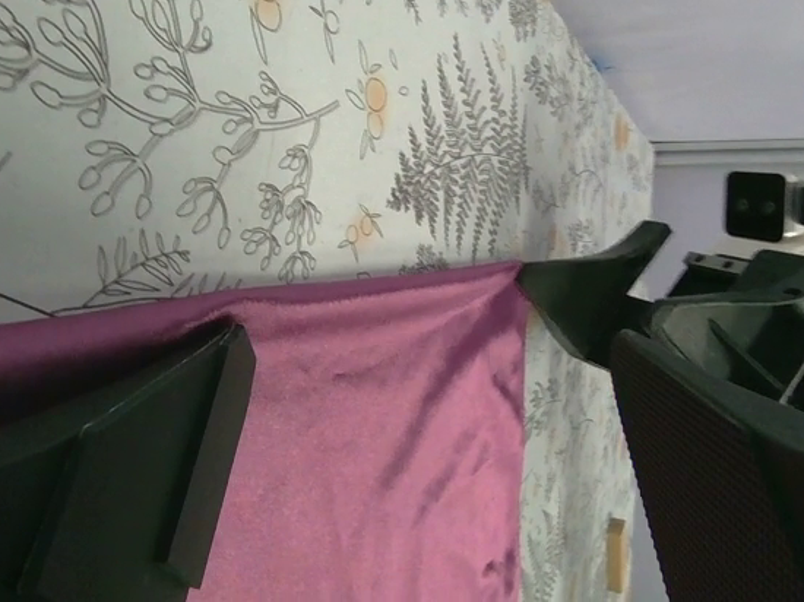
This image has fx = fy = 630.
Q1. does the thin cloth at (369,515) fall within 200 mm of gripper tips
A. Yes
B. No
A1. A

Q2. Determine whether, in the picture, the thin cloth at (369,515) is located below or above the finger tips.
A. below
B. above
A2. A

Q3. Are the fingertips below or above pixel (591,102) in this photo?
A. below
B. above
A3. A

